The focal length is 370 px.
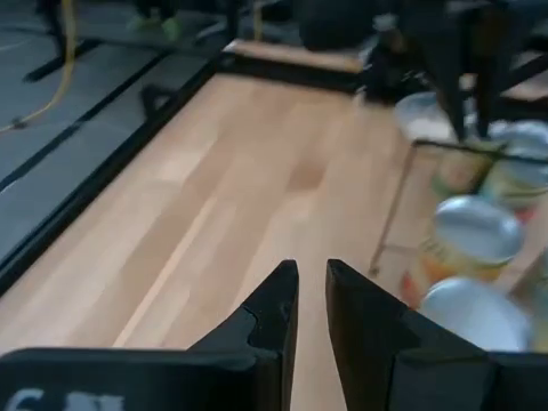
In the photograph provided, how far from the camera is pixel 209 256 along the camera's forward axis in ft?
1.446

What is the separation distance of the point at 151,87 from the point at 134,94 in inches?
79.01

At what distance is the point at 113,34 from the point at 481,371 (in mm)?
3743

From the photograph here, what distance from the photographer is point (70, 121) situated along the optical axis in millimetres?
2222

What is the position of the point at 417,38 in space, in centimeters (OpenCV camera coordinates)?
(8.0, -9.4, 20.6)

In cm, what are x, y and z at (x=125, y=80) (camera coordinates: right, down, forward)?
(-105.5, -88.5, 261.4)

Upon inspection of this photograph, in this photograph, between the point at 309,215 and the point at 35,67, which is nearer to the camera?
the point at 309,215

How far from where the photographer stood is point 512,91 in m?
0.738

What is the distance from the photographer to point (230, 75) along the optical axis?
78.3cm

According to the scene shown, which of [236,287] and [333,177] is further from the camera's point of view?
[333,177]

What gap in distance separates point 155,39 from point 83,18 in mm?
900

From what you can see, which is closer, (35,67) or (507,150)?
(507,150)

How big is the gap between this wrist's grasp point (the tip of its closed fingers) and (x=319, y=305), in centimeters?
30.2

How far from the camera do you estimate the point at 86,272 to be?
420 mm

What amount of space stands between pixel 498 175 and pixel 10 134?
248.2 cm

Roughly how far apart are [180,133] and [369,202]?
0.333m

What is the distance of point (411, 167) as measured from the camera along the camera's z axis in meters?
0.572

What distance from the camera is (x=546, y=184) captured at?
0.405m

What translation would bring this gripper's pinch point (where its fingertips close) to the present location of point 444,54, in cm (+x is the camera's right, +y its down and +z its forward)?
(8.6, -10.5, 9.8)

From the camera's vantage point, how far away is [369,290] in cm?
8.3

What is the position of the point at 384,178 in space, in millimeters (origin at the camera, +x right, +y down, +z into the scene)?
(164, -40, 550)

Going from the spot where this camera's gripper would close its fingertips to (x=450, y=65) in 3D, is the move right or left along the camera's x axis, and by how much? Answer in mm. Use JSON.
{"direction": "right", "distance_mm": 91}

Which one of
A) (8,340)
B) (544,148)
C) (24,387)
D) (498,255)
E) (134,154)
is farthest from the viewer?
(134,154)

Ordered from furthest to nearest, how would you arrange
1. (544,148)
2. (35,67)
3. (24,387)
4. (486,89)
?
(35,67), (544,148), (486,89), (24,387)

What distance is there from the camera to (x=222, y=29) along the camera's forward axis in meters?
3.238

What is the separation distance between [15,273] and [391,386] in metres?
0.466

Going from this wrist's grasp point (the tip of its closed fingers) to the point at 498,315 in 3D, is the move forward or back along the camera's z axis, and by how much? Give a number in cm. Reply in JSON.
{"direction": "forward", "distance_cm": 12.6}
